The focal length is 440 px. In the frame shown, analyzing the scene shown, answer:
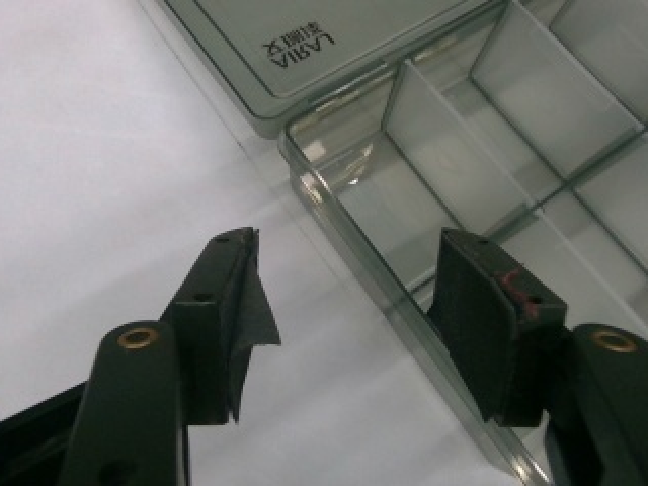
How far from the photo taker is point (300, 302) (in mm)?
161

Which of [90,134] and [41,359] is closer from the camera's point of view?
[41,359]

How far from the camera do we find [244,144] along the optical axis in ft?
0.585

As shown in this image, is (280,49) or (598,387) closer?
(598,387)

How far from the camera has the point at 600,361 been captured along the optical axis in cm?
6.5

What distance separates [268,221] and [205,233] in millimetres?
24

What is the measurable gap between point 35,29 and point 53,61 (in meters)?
0.020

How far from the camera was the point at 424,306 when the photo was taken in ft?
0.533

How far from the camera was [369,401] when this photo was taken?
0.502 feet

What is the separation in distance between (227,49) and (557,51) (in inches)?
4.79

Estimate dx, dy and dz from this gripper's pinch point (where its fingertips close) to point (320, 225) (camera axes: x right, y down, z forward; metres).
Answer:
(-0.006, -0.014, 0.057)

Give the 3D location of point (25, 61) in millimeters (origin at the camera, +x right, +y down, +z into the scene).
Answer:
(-129, -78, 182)

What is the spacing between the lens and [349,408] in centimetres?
15.2

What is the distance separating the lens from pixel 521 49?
6.52 inches

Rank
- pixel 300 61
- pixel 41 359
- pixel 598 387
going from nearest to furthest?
1. pixel 598 387
2. pixel 41 359
3. pixel 300 61

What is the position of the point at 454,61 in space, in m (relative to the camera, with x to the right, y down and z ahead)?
(0.056, -0.079, 0.193)

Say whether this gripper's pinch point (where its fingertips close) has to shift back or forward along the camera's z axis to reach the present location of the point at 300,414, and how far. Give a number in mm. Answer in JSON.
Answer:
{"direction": "forward", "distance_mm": 36}

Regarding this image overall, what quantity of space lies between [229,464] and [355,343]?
2.30 inches

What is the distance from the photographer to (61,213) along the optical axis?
0.537ft

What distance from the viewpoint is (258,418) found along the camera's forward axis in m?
0.148

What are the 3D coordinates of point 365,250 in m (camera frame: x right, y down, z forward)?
(0.012, 0.002, 0.127)

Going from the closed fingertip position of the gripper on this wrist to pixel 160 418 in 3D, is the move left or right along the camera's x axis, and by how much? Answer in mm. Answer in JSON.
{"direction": "left", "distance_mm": 24}

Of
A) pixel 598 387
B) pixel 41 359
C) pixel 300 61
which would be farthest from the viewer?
pixel 300 61

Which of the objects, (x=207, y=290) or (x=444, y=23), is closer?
(x=207, y=290)

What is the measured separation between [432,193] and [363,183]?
0.028 meters

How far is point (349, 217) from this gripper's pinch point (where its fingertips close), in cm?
2.0

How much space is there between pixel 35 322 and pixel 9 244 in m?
0.033
